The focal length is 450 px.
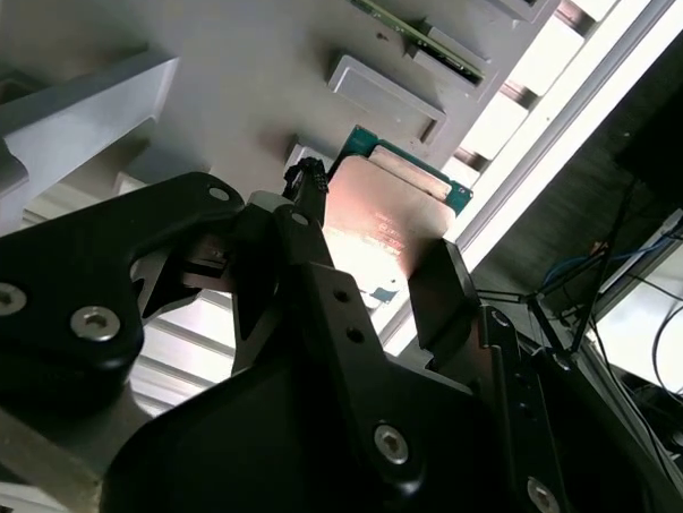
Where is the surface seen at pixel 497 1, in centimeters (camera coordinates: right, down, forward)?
(6.5, -10.6, 18.2)

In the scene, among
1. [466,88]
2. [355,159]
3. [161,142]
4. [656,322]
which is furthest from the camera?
[656,322]

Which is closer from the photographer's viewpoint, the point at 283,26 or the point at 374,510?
the point at 374,510

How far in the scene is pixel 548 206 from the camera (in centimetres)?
117.7

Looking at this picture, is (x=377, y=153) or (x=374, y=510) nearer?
(x=374, y=510)

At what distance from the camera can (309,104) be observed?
0.222 m

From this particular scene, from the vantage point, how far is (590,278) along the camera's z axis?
1167 millimetres

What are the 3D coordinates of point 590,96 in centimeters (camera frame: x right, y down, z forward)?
(12.7, -8.2, 22.5)

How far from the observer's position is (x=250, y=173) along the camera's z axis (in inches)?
9.53

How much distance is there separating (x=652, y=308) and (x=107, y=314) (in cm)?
143.7

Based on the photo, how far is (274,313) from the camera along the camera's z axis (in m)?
0.096

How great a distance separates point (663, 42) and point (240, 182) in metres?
0.222

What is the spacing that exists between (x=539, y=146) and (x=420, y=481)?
22.1 centimetres

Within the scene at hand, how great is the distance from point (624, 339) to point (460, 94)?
132.1 centimetres

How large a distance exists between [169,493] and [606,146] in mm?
1262

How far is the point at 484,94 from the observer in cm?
21.8

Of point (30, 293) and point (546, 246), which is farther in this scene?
point (546, 246)

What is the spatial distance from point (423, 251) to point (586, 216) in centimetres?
121.6

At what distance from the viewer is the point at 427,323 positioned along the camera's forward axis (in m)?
0.141

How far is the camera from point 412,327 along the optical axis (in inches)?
12.03

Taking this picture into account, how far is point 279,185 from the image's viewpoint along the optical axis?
0.805ft

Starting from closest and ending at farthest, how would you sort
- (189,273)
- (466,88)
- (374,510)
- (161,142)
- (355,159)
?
1. (374,510)
2. (189,273)
3. (355,159)
4. (466,88)
5. (161,142)

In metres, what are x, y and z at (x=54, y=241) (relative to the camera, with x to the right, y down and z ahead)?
(-0.048, -0.003, 0.075)
